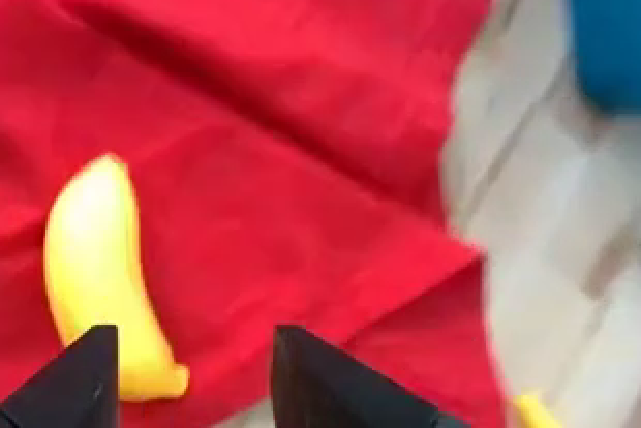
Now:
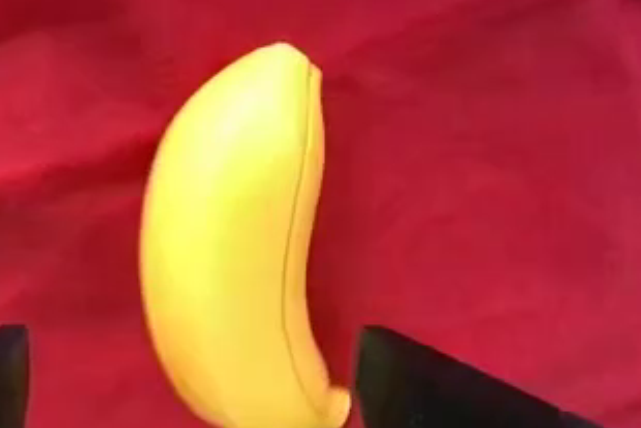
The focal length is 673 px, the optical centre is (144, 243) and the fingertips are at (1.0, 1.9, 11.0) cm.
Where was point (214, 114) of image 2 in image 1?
[79, 199]
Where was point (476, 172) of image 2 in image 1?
[213, 223]
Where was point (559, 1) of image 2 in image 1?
[227, 132]
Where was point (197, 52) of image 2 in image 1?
[57, 174]
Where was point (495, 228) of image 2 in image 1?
[232, 252]
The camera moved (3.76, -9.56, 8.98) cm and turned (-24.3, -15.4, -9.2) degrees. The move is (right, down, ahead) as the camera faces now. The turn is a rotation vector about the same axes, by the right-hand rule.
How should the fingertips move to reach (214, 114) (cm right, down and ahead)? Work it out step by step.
In image 1: (79, 199)
Lens distortion: small
With the camera's turn undone = (79, 199) rotated by (24.3, 15.4, 9.2) degrees = (302, -115)
Shift in y = -115 - 114 = -229 px
Pixels from centre = -115 - 243 = -358 px
Depth = (focal length * move down - pixels from centre * move ahead) / shift = (673 * (-9.56) - (-358) * 8.98) / (-229) = (-6433.88 - (-3214.84)) / (-229) = -3219.04 / (-229) = 14.1 cm
Right of the camera = (x - centre x) * depth / focal length = (214 - 144) * 14.1 / 673 = 1.5 cm
Down from the camera = (y - centre y) * depth / focal length = (114 - 243) * 14.1 / 673 = -2.7 cm
Offset = (right, down, depth) - fingertips = (1.5, -2.7, 14.1) - (1.0, 1.9, 11.0) = (0.5, -4.6, 3.1) cm
If I closed now, would that point be between the fingertips? no
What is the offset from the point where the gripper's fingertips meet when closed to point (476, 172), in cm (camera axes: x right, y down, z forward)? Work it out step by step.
In image 1: (213, 223)
Lens distortion: small
With the camera's turn undone = (213, 223) rotated by (24.3, 15.4, 9.2) degrees = (456, -68)
Shift in y = -68 - 172 = -240 px
Pixels from centre = -68 - 243 = -311 px
Depth = (focal length * move down - pixels from centre * move ahead) / shift = (673 * (-9.56) - (-311) * 8.98) / (-240) = (-6433.88 - (-2792.78)) / (-240) = -3641.1 / (-240) = 15.2 cm
Right of the camera = (x - centre x) * depth / focal length = (476 - 144) * 15.2 / 673 = 7.5 cm
Down from the camera = (y - centre y) * depth / focal length = (172 - 243) * 15.2 / 673 = -1.6 cm
Offset = (right, down, depth) - fingertips = (7.5, -1.6, 15.2) - (1.0, 1.9, 11.0) = (6.5, -3.5, 4.2) cm
If I closed now, would that point be between the fingertips? no
